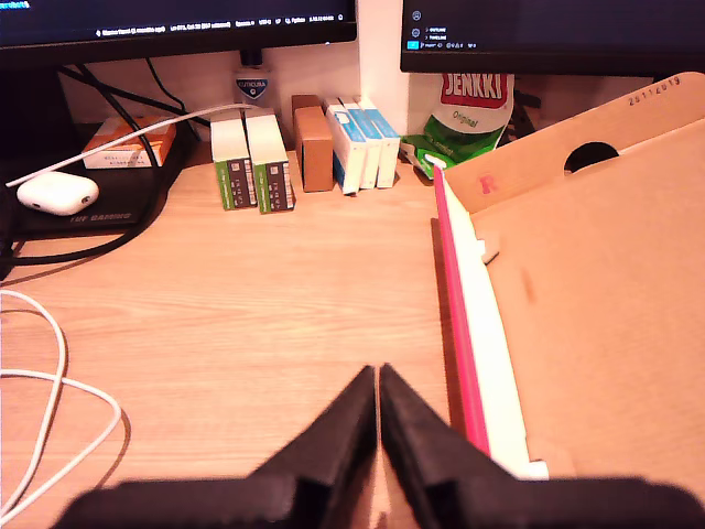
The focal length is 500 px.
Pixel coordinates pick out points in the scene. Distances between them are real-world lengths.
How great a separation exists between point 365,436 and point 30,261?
0.366 m

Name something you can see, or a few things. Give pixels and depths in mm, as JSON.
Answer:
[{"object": "wooden desk", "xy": [243, 320], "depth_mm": 336}]

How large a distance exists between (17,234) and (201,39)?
225 mm

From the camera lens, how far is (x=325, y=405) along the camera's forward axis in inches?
10.91

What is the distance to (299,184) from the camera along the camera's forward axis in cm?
51.2

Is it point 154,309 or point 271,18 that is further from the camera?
point 271,18

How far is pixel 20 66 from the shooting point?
0.391m

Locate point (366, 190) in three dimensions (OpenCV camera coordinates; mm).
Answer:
(1, -86, 502)

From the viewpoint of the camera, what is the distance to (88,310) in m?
0.346

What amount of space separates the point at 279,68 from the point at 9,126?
26.5cm

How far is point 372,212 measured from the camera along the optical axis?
0.463m

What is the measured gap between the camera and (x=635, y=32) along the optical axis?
41.9cm

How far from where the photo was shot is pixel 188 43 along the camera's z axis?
44.1cm

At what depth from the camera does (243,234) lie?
0.430 m

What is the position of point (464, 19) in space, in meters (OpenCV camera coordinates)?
(0.085, -0.219, 0.429)

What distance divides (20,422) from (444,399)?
22.9 centimetres

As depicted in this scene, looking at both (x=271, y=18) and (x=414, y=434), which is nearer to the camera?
(x=414, y=434)

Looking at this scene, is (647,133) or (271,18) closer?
(647,133)
